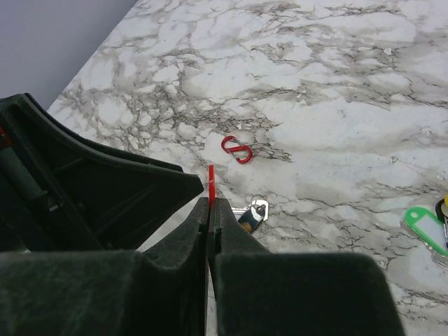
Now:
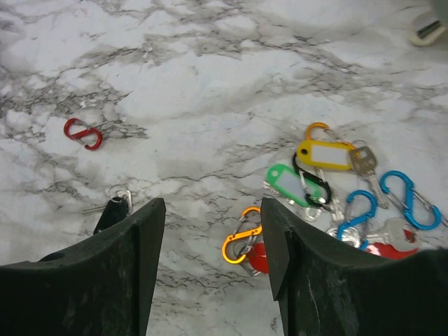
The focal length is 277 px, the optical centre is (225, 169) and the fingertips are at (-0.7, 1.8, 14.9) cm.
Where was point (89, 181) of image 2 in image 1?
[234, 187]
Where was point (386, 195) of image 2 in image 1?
out of view
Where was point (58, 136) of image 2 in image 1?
[215, 148]
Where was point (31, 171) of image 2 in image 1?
[188, 170]
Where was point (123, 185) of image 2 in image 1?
[263, 196]
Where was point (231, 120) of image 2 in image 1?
[373, 160]
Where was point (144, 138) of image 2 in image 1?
[288, 162]
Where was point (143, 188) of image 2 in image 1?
[280, 203]
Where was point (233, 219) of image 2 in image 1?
[364, 248]
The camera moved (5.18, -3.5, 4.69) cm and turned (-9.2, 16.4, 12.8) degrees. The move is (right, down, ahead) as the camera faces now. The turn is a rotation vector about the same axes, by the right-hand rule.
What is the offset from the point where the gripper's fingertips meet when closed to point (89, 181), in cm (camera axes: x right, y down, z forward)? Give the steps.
Match in image 1: (234, 187)
Lens distortion: small
With the camera's turn undone = (234, 187) rotated by (9.2, -16.4, -12.8) degrees = (152, 149)
Disparity in x = 152 − 89 = 63 px
Pixels from centre = 152 − 225 = -73 px
Depth = (focal length × move right − pixels from centre × move ahead) / disparity = (277 × 5.18 − (-73) × 4.69) / 63 = (1434.86 − (-342.37)) / 63 = 1777.23 / 63 = 28.2 cm
Right of the camera = (x − centre x) × depth / focal length = (89 − 225) × 28.2 / 277 = -13.8 cm
Down from the camera = (y − centre y) × depth / focal length = (181 − 169) × 28.2 / 277 = 1.2 cm
Offset = (right, down, depth) − fingertips = (-13.8, 1.2, 28.2) − (-0.7, 1.8, 14.9) = (-13.1, -0.6, 13.3) cm
Between the fingers? no
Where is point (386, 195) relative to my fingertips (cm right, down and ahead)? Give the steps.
Match in image 1: out of view, so can't triangulate
Depth by eye ≈ 21.8 cm
Right of the camera ≈ 12.9 cm
Down from the camera ≈ 2.1 cm
Offset = (right, down, depth) − fingertips = (12.9, 2.1, 21.8) − (-0.7, 1.8, 14.9) = (13.6, 0.3, 6.9) cm
Between the fingers? no
